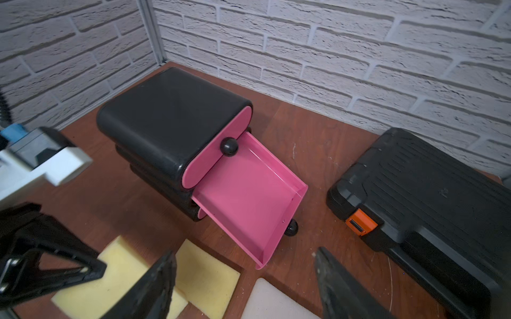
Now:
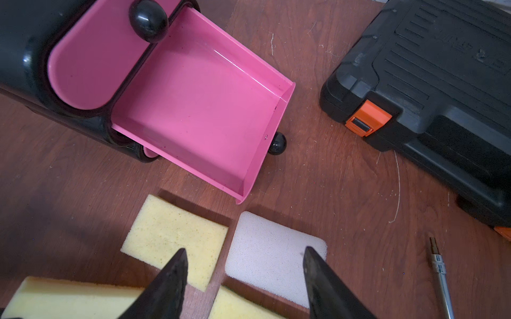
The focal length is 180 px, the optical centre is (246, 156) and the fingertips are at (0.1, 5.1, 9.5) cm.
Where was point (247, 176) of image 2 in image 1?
[266, 249]
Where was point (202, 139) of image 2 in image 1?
[239, 213]
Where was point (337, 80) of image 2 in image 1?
[337, 190]
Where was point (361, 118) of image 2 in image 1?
[355, 221]
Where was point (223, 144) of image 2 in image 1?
[252, 220]
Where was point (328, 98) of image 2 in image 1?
[331, 200]
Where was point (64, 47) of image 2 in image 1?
[193, 162]
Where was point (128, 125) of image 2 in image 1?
[199, 197]
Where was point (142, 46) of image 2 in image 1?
[219, 156]
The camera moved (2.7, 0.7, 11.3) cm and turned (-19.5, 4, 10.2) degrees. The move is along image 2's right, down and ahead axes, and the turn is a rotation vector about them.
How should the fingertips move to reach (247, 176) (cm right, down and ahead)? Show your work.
Same point in image 1: (266, 249)
Lens distortion: small
Corrected for the turn = (266, 249) rotated by (19.5, -4, -10.2) degrees = (261, 177)
Parallax in x = 261 - 247 = 14 px
Pixels from centre = 261 - 246 = 15 px
Depth = (focal length · move right - pixels from centre · move ahead) / parallax = (180 · 2.7 - 15 · 11.3) / 14 = (486 - 169.5) / 14 = 316.5 / 14 = 22.6 cm
Right of the camera = (x - centre x) · depth / focal length = (247 - 246) · 22.6 / 180 = 0.1 cm
Down from the camera = (y - centre y) · depth / focal length = (176 - 156) · 22.6 / 180 = 2.5 cm
Offset = (right, down, depth) - fingertips = (0.1, 2.5, 22.6) - (0.1, 5.1, 9.5) = (0.0, -2.6, 13.1) cm
Is that point where the fingertips would close? no
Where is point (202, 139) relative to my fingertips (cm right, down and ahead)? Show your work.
Same point in image 1: (239, 213)
Lens distortion: small
Corrected for the turn = (239, 213) rotated by (19.5, -4, -10.2) degrees = (231, 152)
Parallax in x = 231 - 202 = 29 px
Pixels from centre = 231 - 246 = -15 px
Depth = (focal length · move right - pixels from centre · move ahead) / parallax = (180 · 2.7 - (-15) · 11.3) / 29 = (486 - (-169.5)) / 29 = 655.5 / 29 = 22.6 cm
Right of the camera = (x - centre x) · depth / focal length = (202 - 246) · 22.6 / 180 = -5.5 cm
Down from the camera = (y - centre y) · depth / focal length = (139 - 156) · 22.6 / 180 = -2.1 cm
Offset = (right, down, depth) - fingertips = (-5.5, -2.1, 22.6) - (0.1, 5.1, 9.5) = (-5.6, -7.2, 13.1) cm
Is that point where the fingertips would close? no
